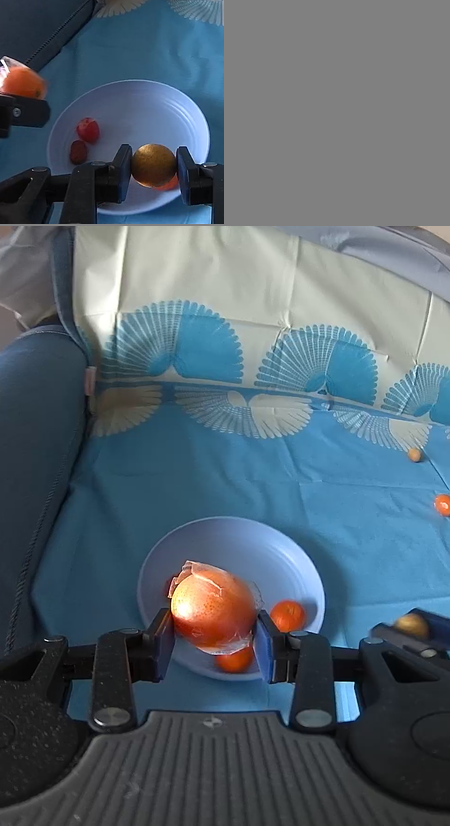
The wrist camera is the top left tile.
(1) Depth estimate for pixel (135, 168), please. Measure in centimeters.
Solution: roughly 12.9cm
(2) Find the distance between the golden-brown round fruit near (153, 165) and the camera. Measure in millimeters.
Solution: roughly 126mm
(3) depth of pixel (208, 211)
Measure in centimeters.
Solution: roughly 25.8cm
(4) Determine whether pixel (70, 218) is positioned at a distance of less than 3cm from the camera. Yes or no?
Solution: no
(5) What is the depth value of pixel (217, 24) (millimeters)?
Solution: roughly 482mm
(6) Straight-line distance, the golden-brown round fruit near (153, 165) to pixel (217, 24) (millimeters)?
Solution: roughly 449mm
